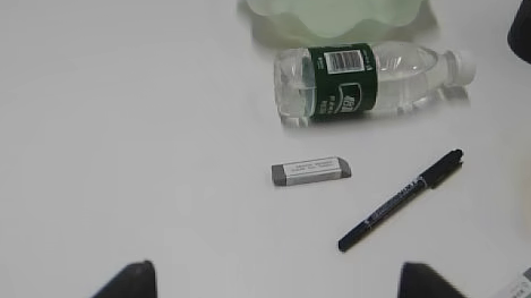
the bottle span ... 18 cm.
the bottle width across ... 6 cm.
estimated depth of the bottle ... 46 cm.
